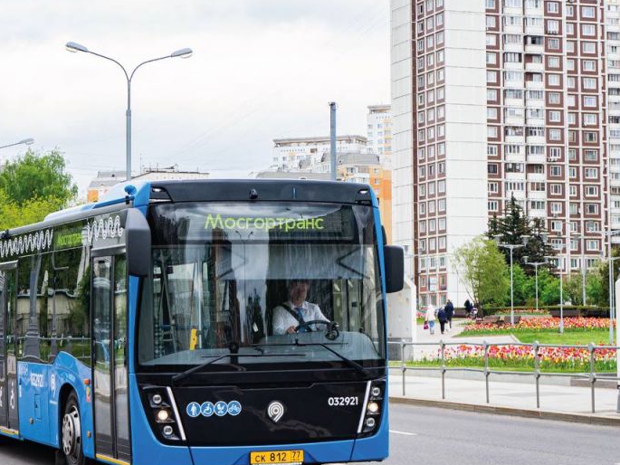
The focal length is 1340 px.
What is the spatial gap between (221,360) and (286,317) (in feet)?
2.21

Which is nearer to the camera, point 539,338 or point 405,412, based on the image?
point 405,412

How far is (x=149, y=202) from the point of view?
1170cm

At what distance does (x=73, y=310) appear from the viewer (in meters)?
13.2

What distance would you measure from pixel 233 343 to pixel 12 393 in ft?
17.4

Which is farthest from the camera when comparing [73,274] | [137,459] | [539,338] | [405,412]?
[539,338]

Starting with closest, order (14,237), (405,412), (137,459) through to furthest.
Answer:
(137,459) → (14,237) → (405,412)

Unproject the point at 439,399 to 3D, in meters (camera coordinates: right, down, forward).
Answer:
(2.56, 3.30, 26.59)

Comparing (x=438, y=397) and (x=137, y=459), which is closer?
(x=137, y=459)

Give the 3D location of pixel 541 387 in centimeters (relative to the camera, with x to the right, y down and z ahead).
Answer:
(501, 336, 2908)

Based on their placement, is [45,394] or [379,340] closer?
[379,340]

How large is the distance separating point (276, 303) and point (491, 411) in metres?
13.5

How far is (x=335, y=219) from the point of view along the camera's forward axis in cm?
1199

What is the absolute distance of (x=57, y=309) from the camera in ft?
45.7

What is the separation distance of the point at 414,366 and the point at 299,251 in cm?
2361

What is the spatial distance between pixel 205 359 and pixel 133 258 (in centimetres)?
107

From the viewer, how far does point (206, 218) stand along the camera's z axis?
11661 millimetres

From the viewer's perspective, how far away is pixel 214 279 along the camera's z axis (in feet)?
37.7

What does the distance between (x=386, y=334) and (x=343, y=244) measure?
36.1 inches

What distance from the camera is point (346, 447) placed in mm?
11728

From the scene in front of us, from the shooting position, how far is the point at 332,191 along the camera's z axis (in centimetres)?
1216

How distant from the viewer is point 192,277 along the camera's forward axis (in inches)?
452

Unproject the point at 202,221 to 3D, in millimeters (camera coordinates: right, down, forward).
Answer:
(-934, -98, 11653)
